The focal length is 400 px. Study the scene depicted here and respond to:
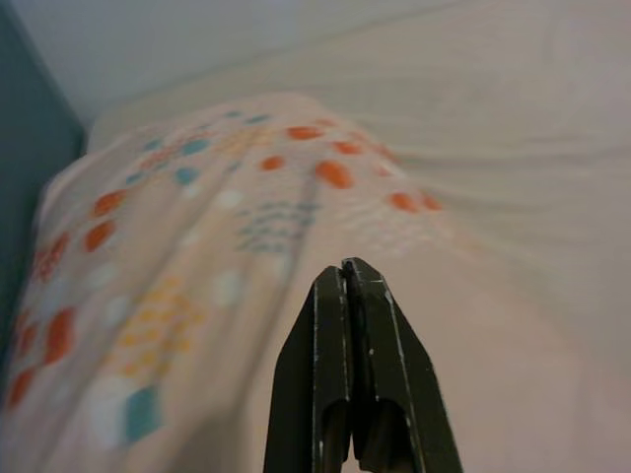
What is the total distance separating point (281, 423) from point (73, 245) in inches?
11.01

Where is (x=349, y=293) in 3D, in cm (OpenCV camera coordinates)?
(0.7, 1.3, 8.7)

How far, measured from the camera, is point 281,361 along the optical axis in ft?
0.243

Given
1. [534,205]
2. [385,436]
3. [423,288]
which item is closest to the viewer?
[385,436]

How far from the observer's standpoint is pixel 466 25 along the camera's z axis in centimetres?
81.1

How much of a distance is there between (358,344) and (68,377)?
19.8 cm

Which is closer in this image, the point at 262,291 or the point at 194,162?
the point at 262,291

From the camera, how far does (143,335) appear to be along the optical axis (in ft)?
0.683

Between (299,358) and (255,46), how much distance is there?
2.835 feet

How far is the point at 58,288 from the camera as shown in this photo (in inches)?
10.17

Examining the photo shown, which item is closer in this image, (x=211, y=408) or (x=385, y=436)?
(x=385, y=436)

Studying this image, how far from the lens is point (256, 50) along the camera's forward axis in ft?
2.715

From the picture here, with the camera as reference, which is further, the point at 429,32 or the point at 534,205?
the point at 429,32

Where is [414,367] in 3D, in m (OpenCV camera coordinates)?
(0.017, 0.023, 0.071)

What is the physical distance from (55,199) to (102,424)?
0.282 m

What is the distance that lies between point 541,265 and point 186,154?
0.335 metres

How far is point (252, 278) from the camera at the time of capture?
0.222m

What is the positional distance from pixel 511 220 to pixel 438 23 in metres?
0.594

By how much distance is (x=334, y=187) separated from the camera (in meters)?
0.277

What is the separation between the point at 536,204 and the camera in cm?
42.5

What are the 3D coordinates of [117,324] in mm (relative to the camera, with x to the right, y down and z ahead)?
(-109, 49, 217)

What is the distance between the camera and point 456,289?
0.229 m

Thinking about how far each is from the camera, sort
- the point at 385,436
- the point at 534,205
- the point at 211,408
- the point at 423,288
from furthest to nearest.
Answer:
1. the point at 534,205
2. the point at 423,288
3. the point at 211,408
4. the point at 385,436
